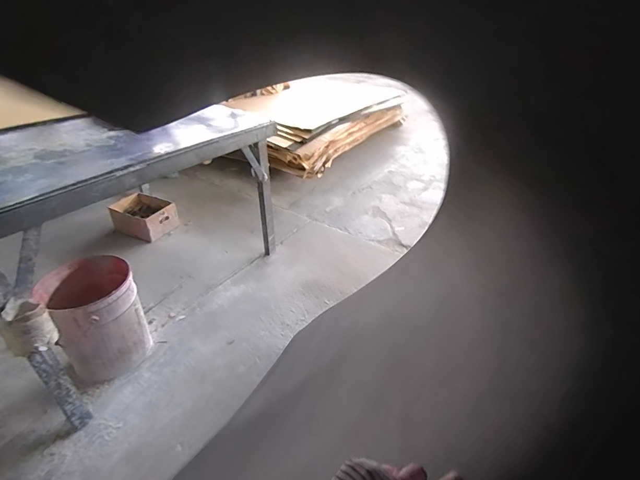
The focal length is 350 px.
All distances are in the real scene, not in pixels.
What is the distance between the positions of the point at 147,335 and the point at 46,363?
0.43 m

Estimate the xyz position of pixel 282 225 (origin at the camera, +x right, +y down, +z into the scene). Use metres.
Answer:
(-0.238, -0.095, 2.229)

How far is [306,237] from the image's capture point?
217.6 cm

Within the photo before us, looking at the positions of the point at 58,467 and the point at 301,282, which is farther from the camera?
the point at 301,282

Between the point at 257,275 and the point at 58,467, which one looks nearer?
the point at 58,467

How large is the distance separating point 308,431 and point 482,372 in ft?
1.19

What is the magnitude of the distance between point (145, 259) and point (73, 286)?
59.4 cm

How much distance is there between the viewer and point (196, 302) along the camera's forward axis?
1.65 meters

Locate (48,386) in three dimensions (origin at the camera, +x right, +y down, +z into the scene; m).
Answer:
(-0.824, 0.446, 1.059)

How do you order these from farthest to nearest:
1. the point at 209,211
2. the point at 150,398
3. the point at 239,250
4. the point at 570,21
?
1. the point at 209,211
2. the point at 239,250
3. the point at 150,398
4. the point at 570,21

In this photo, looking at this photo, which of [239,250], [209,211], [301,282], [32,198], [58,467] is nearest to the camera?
[32,198]

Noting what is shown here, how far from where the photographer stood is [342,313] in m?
1.23

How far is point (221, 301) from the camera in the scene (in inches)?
65.93

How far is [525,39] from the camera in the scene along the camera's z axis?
79.3 cm

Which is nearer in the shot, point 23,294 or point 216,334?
point 23,294

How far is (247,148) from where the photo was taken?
1.59 metres

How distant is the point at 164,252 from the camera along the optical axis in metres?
1.97

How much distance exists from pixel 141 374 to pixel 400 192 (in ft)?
7.27

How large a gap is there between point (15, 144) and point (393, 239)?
74.31 inches

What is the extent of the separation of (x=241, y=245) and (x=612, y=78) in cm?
178.4

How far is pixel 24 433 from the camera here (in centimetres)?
116.7

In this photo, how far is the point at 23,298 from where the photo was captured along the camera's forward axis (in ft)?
3.21

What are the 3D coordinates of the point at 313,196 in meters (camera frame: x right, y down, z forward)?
(-0.046, -0.338, 2.703)
